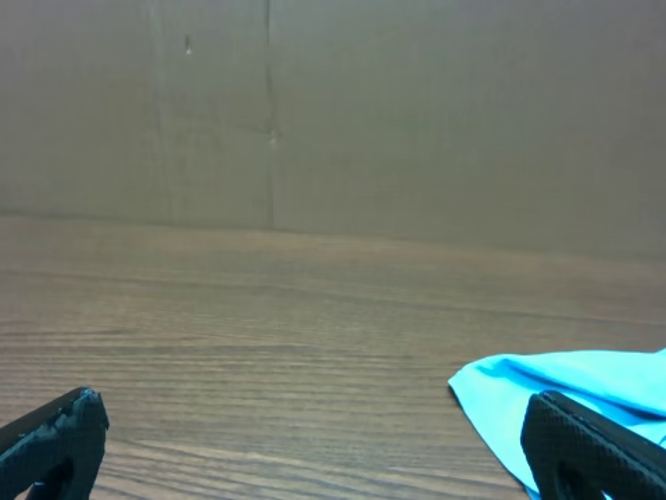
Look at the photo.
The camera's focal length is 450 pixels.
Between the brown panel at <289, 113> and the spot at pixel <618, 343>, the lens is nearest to the spot at pixel <618, 343>.
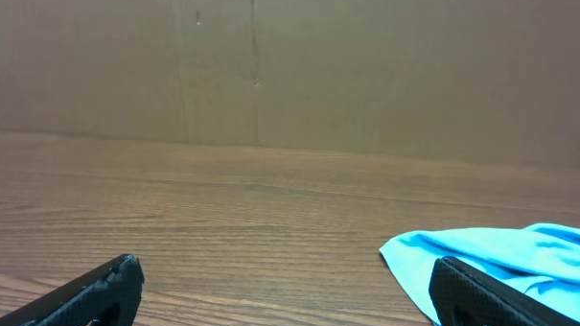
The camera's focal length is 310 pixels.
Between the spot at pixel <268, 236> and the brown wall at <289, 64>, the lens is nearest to the spot at pixel <268, 236>.
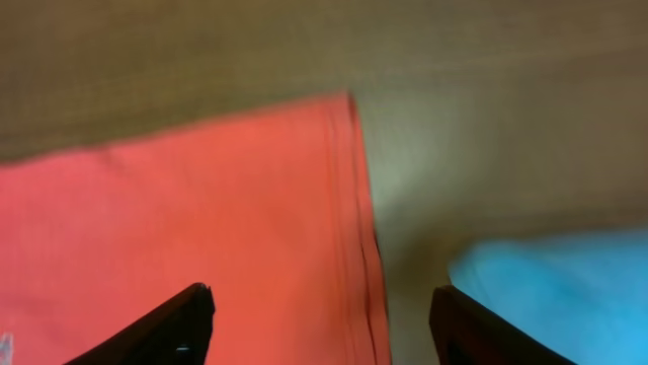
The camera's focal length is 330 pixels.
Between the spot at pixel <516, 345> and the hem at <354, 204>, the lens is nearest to the spot at pixel <516, 345>.
